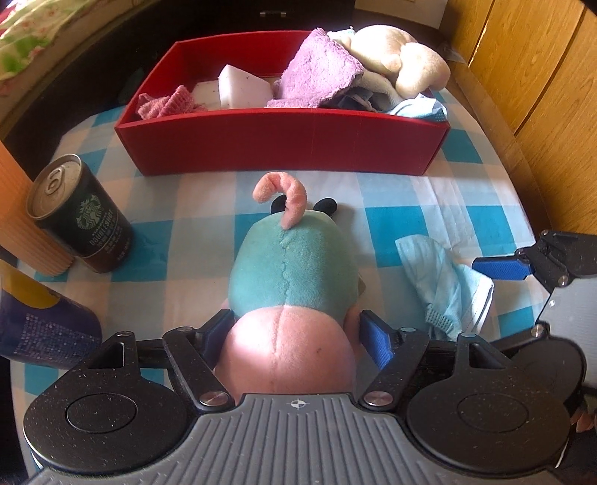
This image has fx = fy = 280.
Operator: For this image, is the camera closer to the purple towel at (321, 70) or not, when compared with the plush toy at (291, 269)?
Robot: nope
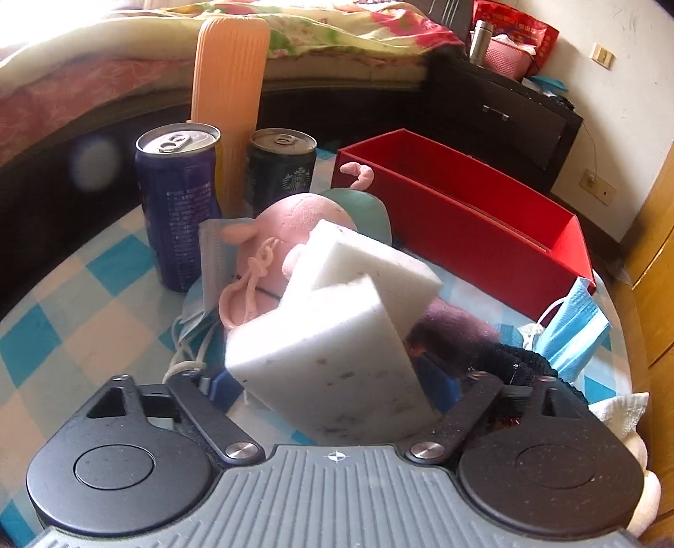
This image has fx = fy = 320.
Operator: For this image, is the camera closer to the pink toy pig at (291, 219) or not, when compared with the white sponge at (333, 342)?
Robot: nope
